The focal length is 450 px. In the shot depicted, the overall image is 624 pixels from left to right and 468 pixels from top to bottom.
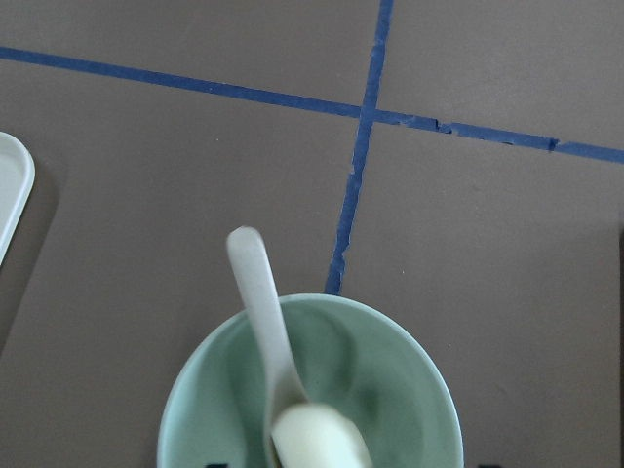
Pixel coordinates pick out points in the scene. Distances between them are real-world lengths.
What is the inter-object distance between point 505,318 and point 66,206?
0.948 ft

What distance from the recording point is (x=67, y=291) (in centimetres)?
28.1

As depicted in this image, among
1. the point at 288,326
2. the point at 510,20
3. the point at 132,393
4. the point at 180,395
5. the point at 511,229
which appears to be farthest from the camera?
the point at 510,20

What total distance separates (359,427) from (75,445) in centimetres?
16.1

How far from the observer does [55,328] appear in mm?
275

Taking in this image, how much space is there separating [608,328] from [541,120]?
14.3 centimetres

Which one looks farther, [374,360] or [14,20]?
[14,20]

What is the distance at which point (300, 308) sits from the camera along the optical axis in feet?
0.751

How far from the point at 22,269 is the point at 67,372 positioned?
0.242 feet

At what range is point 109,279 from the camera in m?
0.283

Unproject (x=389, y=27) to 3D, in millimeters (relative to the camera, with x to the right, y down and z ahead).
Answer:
(57, -153, 337)

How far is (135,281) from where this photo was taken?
0.283 meters

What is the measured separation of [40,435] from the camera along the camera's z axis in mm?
257

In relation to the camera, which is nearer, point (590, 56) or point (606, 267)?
point (606, 267)

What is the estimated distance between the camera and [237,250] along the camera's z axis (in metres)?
0.285

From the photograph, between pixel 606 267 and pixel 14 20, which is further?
pixel 14 20

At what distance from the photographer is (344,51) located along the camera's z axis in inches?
13.05

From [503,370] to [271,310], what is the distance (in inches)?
5.60

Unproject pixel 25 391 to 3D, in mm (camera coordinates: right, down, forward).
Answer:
(-169, 94, 264)

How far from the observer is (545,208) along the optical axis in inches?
11.52

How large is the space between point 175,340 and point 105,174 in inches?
4.89

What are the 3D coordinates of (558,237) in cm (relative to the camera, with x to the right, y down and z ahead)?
(15.6, 0.3, 28.7)

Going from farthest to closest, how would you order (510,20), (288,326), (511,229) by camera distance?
(510,20) → (511,229) → (288,326)
